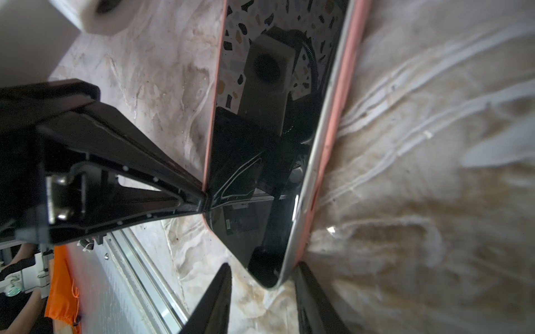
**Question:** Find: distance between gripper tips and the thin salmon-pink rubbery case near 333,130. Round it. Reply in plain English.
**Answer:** The thin salmon-pink rubbery case near 333,130 sits 0.07 m from the gripper's fingertips.

